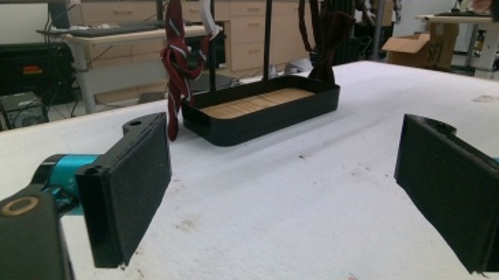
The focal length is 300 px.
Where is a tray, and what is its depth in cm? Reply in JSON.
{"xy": [220, 122], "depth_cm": 29.0}
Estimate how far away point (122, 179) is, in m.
0.07
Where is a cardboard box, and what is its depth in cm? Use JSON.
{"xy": [420, 51], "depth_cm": 207.7}
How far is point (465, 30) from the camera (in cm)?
325.1
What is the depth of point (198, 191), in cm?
23.3
